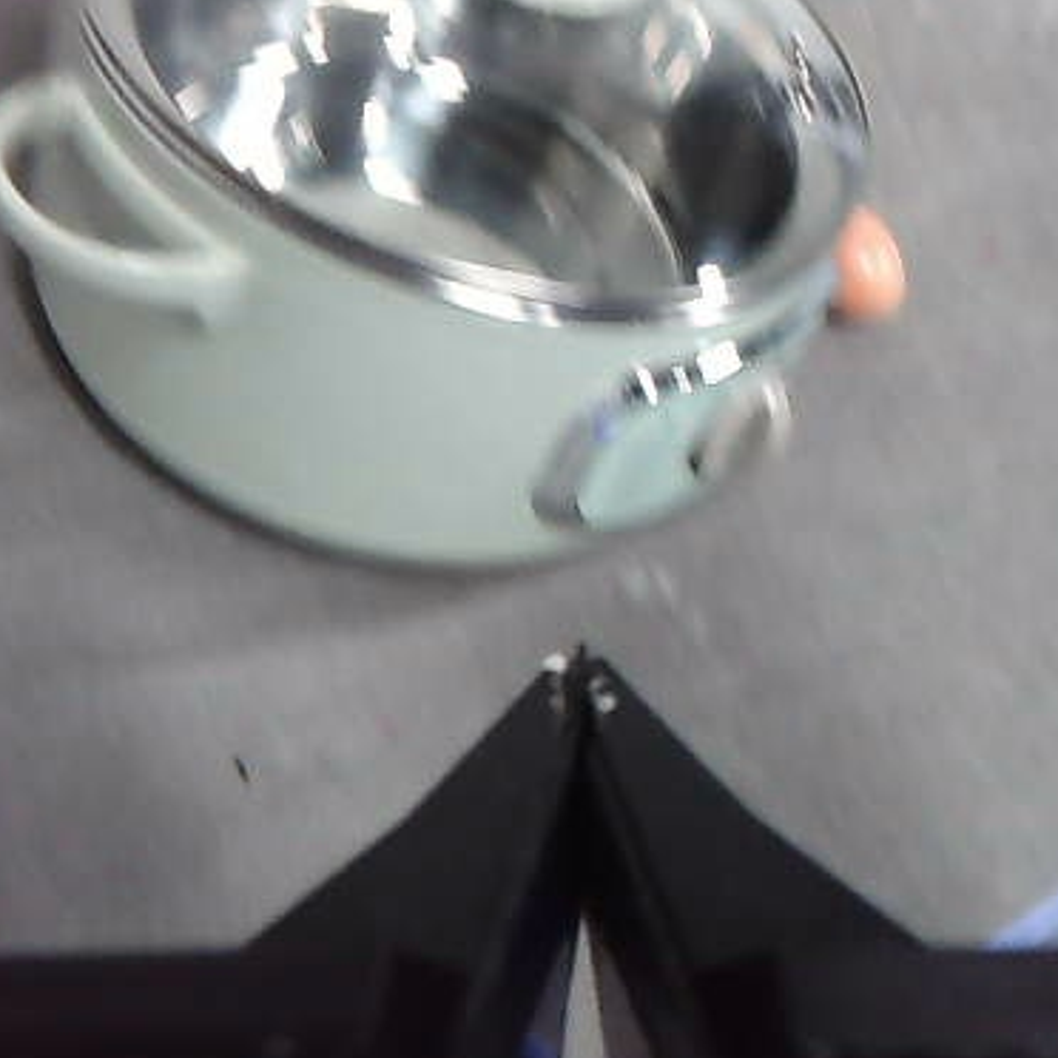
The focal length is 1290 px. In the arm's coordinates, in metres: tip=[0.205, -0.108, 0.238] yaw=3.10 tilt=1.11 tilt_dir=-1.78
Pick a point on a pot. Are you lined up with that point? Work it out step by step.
Pot: pixel (356, 371)
Spot straight below the gripper: below the picture
Gap right in the picture ≈ -0.017 m
Gap up in the picture ≈ 0.160 m
Picture right, in the arm's axes = (cos(yaw), sin(yaw)) = (cos(3.10), sin(3.10)) = (-0.999, 0.042)
Picture up, in the arm's axes = (-sin(yaw), cos(yaw)) = (-0.042, -0.999)
Move = gap right × picture right + gap up × picture up = -0.017 × (-0.999, 0.042) + 0.160 × (-0.042, -0.999) = (0.010, -0.161) m
Target = tip + move = (0.205, -0.108) + (0.010, -0.161) = (0.215, -0.269) m
Length of the move = √(0.010² + (-0.161)²) = 0.161 m
Lined up (within 0.02 m)? 0.161 ≥ 0.02, so no
